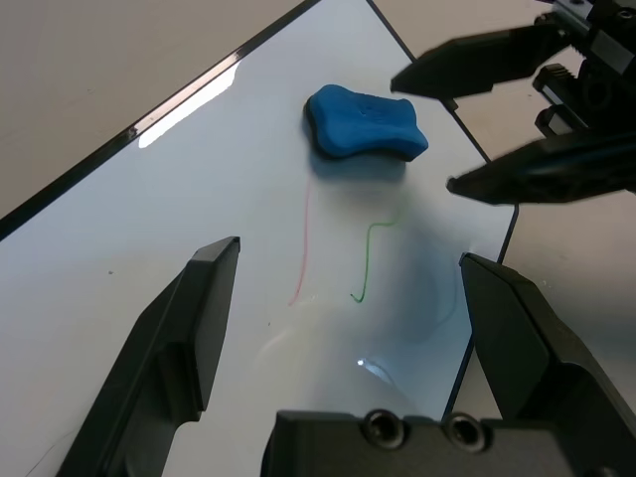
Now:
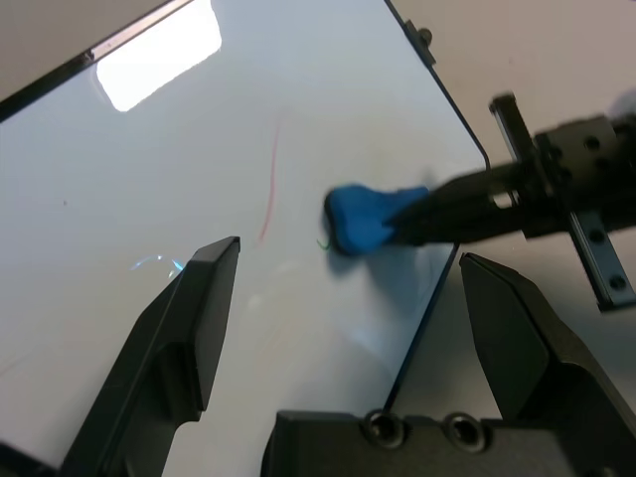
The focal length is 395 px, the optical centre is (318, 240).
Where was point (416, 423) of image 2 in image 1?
on the gripper
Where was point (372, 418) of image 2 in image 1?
on the gripper
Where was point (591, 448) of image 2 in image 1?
on the gripper
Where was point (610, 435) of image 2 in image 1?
on the gripper
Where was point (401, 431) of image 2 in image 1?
on the gripper
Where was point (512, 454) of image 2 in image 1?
on the gripper
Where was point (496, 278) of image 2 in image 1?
on the gripper
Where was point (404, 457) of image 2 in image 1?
on the gripper
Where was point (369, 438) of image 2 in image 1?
on the gripper
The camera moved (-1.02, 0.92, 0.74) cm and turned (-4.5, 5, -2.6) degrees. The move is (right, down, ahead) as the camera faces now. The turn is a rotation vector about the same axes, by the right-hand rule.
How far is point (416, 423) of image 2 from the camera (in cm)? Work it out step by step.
Match in image 1: it moves with the camera, so can't triangulate
Depth by eye ≈ 6.0 cm
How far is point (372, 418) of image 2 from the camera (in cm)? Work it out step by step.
Match in image 1: it moves with the camera, so can't triangulate
Depth by eye ≈ 6.0 cm
